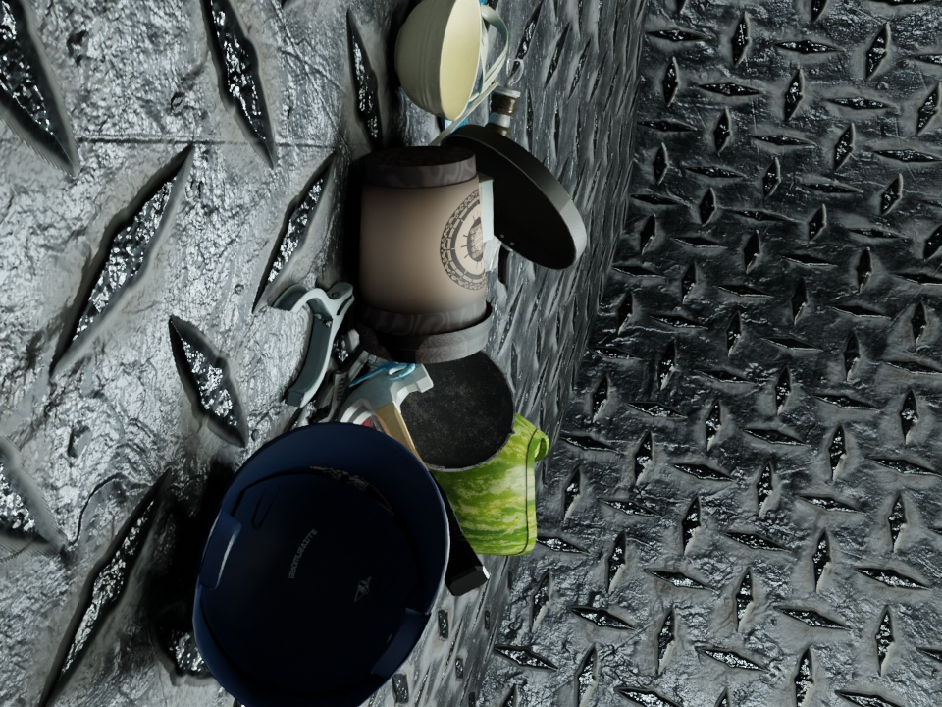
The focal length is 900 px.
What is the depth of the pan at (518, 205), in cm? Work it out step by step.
Edges: (479, 125), (563, 269)
True span parallel to the image plane ≈ 21.9 cm
Span in the image = √((563 − 479)² + (269 − 125)²) = 167 px
Depth = focal length × true span / span in the image = 900 × 21.9 / 167 = 118.0 cm
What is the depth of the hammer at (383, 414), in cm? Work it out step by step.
Edges: (355, 377), (488, 578)
True span parallel to the image plane ≈ 26.9 cm
Span in the image = √((488 − 355)² + (578 − 377)²) = 241 px
Depth = focal length × true span / span in the image = 900 × 26.9 / 241 = 100.5 cm
